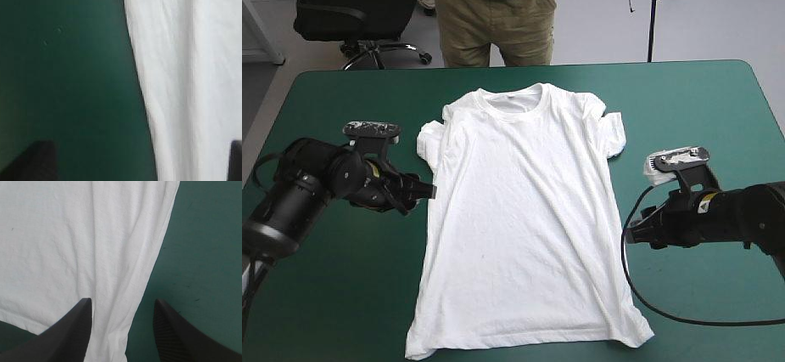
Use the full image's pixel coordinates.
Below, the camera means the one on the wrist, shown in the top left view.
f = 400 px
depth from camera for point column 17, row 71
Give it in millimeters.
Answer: 284 mm
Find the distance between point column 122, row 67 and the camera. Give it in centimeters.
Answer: 28.3 cm
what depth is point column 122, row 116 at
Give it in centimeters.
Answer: 28.4 cm
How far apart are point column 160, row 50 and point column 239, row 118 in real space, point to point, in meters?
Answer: 0.073 m
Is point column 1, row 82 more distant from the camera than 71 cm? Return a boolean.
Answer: false
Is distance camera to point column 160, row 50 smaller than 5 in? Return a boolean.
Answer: false
